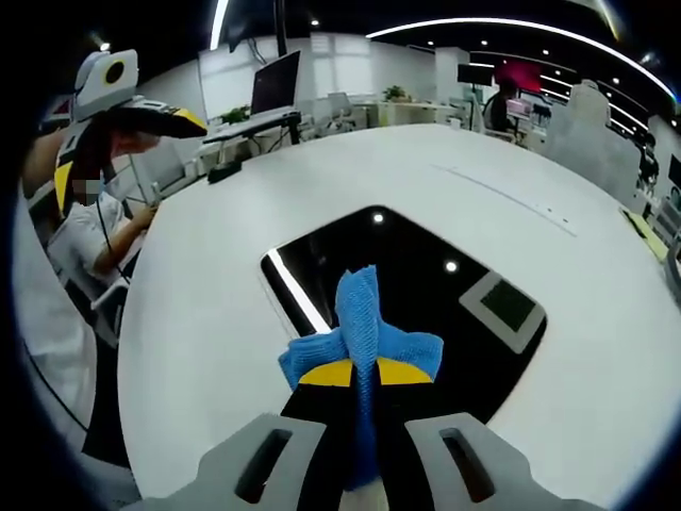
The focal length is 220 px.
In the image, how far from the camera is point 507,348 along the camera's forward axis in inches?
4.69

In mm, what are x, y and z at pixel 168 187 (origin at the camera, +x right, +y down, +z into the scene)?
(-2170, -856, 1854)

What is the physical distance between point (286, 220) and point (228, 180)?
322mm

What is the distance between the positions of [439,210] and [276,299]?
0.215m

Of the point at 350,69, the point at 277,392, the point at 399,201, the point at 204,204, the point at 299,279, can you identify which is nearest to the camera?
the point at 277,392

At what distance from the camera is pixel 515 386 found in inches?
3.87

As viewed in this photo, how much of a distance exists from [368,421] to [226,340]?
0.126m

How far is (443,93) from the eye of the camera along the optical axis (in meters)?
4.189

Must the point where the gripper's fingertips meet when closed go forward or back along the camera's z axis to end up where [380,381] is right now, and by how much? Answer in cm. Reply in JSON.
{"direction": "back", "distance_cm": 4.5}

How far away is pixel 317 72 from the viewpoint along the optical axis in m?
3.399

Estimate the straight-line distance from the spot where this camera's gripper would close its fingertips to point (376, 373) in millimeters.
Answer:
32

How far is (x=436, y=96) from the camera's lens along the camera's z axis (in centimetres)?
452.9

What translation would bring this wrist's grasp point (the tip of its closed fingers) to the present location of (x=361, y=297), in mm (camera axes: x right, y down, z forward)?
(-7, -34, 1)

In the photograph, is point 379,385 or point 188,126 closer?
point 379,385

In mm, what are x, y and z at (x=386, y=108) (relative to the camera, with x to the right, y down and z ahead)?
(554, -2599, 3152)

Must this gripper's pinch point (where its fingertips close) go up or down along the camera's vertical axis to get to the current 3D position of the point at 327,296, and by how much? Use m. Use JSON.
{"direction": "up", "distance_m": 0.028}

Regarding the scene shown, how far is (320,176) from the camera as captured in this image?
0.383 m

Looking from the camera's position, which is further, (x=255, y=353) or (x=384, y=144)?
(x=384, y=144)

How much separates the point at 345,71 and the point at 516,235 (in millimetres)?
5309

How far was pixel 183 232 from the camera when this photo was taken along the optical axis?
11.36 inches

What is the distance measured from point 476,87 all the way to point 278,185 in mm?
3979

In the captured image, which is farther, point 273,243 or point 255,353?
point 273,243

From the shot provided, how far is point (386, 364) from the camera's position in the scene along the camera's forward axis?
97 mm

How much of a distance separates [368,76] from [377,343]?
565.7cm

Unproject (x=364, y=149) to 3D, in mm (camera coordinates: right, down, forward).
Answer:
(25, -276, 508)

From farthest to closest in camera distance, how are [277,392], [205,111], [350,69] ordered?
[350,69]
[205,111]
[277,392]

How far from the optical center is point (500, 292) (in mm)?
156
